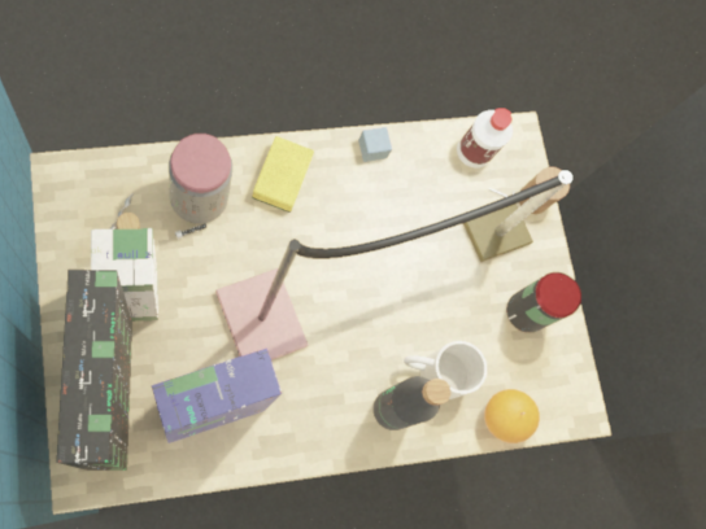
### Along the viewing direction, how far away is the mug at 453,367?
The distance from the camera to the mug at 453,367 is 1.28 m.

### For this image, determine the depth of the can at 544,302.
In this image, the depth of the can at 544,302 is roughly 1.21 m.

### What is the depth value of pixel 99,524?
In camera coordinates, pixel 99,524 has a depth of 1.73 m.

